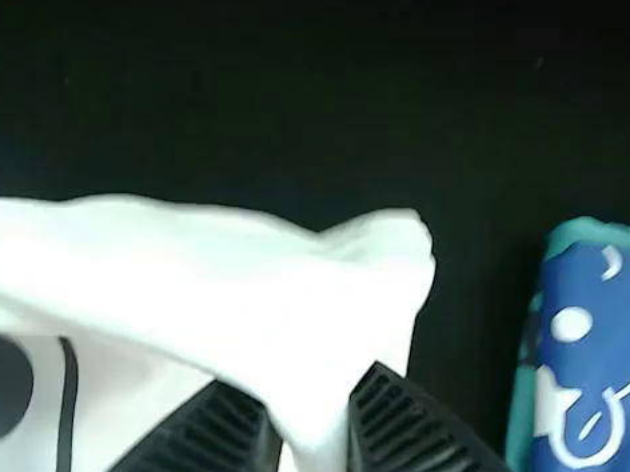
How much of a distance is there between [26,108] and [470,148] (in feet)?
0.556

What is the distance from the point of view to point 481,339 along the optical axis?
228 mm

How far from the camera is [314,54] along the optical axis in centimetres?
24.3

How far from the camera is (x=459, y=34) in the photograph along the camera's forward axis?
0.809 feet

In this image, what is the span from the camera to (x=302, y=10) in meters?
0.246

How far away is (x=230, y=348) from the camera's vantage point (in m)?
0.122

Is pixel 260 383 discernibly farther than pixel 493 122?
No

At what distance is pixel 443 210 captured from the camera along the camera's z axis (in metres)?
0.235

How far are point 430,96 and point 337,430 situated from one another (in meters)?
0.164

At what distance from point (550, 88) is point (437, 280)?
0.093 metres

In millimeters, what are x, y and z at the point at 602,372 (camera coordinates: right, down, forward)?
(95, 45, 192)

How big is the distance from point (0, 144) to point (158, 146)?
0.056 meters

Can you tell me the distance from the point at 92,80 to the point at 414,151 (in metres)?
0.125

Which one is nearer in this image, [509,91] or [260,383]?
[260,383]

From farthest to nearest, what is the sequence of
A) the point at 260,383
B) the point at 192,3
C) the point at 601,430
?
the point at 192,3 > the point at 601,430 > the point at 260,383

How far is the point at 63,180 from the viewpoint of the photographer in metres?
0.233

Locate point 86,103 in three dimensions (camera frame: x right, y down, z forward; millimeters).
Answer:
(-86, -50, 237)

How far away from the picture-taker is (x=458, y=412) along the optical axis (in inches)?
8.84

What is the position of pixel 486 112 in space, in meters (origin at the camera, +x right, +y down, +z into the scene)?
(0.069, -0.050, 0.242)

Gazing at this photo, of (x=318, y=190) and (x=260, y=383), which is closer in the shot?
(x=260, y=383)

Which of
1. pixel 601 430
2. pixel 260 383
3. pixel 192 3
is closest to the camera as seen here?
pixel 260 383

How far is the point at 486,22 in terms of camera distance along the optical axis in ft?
0.812
